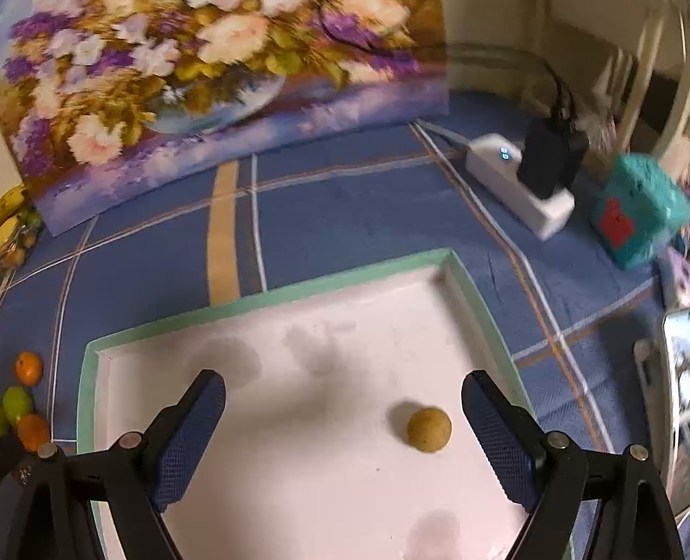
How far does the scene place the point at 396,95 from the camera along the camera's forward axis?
1.106 feet

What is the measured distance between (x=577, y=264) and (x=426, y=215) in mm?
144

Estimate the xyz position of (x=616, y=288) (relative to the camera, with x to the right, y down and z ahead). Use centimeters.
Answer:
(23.9, 0.7, 20.9)

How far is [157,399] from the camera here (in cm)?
19.5

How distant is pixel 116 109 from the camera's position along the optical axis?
0.861 ft

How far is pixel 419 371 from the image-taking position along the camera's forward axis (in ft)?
0.642

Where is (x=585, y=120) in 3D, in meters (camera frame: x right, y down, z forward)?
(0.350, -0.234, 0.330)

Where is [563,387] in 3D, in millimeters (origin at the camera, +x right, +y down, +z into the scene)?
(151, 73, 176)

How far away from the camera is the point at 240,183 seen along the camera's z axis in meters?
0.318

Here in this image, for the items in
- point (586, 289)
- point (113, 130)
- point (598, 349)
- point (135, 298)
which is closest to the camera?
point (598, 349)

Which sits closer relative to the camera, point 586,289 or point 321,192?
point 586,289

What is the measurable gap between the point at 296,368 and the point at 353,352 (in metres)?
0.039

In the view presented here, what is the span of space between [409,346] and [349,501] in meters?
0.106

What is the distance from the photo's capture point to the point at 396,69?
0.313m

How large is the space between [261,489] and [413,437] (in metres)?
0.097

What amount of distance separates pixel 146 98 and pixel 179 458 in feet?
1.204

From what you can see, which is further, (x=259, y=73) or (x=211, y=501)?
(x=259, y=73)

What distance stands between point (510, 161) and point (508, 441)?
10.86 inches

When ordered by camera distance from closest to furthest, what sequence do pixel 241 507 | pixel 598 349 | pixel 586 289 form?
pixel 241 507 → pixel 598 349 → pixel 586 289

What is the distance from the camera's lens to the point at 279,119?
13.00 inches

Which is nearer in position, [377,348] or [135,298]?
[377,348]

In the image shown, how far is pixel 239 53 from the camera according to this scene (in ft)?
0.878

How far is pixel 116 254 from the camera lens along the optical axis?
0.929 ft
